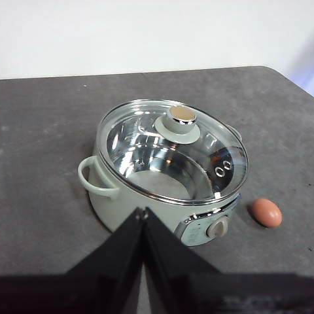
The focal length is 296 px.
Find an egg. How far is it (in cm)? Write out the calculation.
Pixel: (266, 212)
Opposite edges: (259, 223), (274, 203)
Apparent span = sqrt((274 - 259)^2 + (223 - 203)^2) = 25 px
Actual span ≈ 4.5 cm
Distance = focal length * actual span / apparent span = 296 * 4.5 / 25 = 53.3 cm
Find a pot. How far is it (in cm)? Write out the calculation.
Pixel: (124, 197)
Opposite edges: (95, 149), (237, 198)
Apparent span = sqrt((237 - 95)^2 + (198 - 149)^2) = 150 px
Actual span ≈ 21.1 cm
Distance = focal length * actual span / apparent span = 296 * 21.1 / 150 = 41.6 cm
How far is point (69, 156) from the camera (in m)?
0.593
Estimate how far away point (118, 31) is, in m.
0.790
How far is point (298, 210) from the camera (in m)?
0.601
